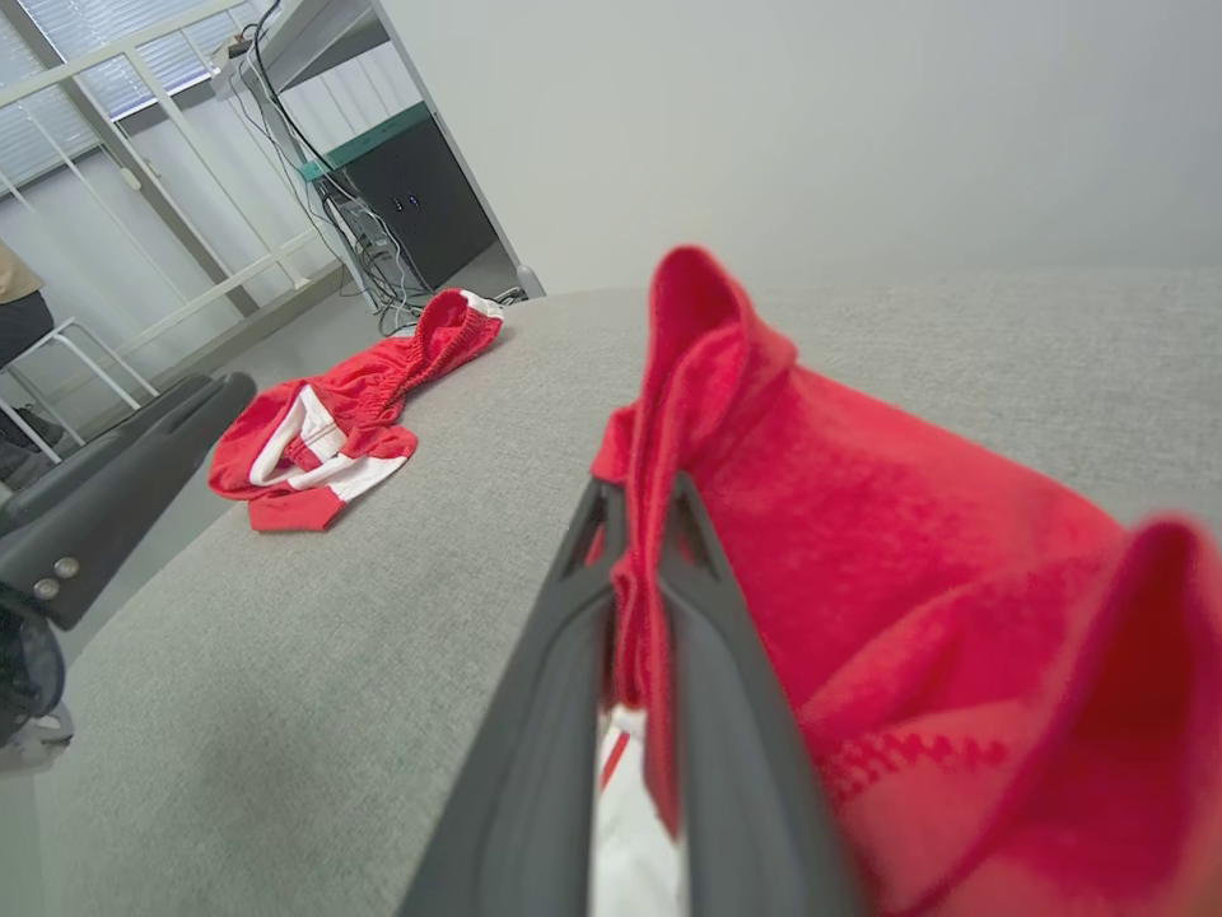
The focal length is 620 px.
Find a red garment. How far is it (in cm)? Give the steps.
Position in the image: (313, 443)
Edges: (246, 500), (486, 300)
Span in pixels = √((486 - 246)² + (500 - 300)²) = 312 px
Real span ≈ 21.5 cm
Depth = focal length × real span / span in pixels = 620 × 21.5 / 312 = 42.7 cm
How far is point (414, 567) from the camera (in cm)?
28.8
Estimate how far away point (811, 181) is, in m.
0.629
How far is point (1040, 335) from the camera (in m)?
0.251
